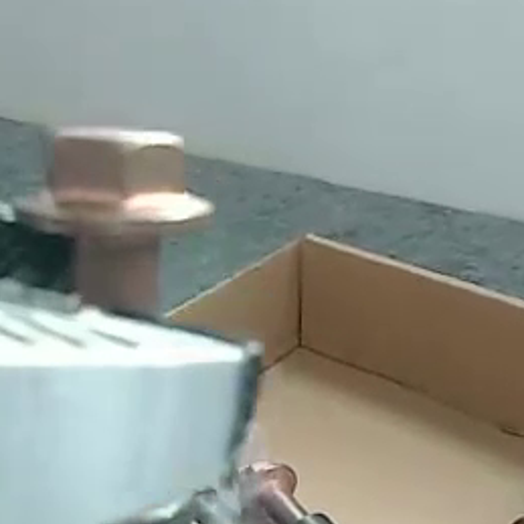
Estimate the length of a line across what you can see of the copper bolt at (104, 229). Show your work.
Physical size ≈ 2.0 cm
Endpoints: (75, 287), (154, 133)
Size in the image = sqrt((154 - 75)^2 + (287 - 133)^2) = 173 px
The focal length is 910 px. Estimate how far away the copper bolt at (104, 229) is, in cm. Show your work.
Depth = focal length * physical size / size in the image = 910 * 2.0 / 173 = 10.5 cm
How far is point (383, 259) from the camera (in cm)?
33.6
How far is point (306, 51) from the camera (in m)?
0.496
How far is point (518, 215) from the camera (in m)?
0.468
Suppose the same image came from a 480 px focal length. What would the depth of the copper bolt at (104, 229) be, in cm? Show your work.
Depth = focal length * physical size / size in the image = 480 * 2.0 / 173 = 5.5 cm
